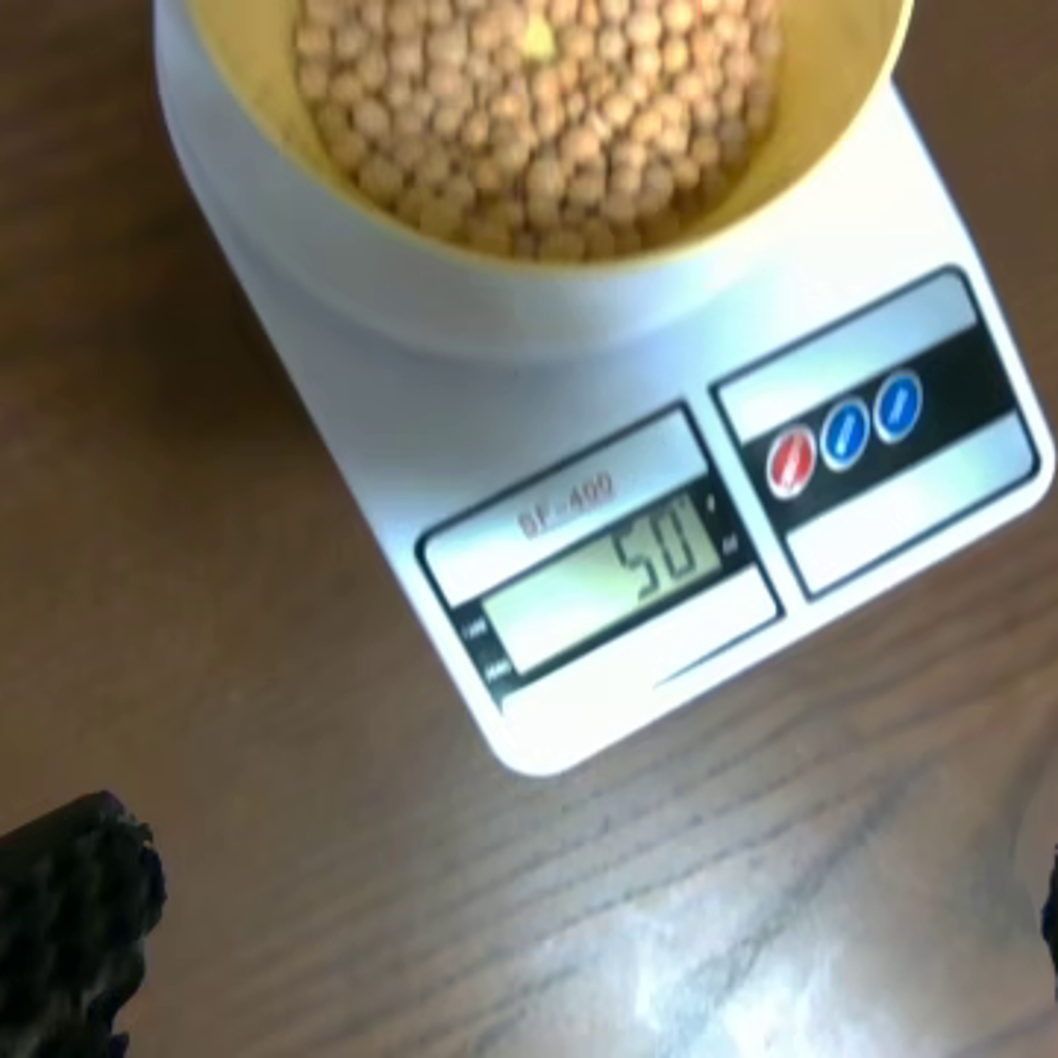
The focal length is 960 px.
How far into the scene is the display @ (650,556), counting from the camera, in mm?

Around 212 millimetres.

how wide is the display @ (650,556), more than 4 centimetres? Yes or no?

no

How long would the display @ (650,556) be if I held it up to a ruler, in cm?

Approximately 5.2 centimetres.

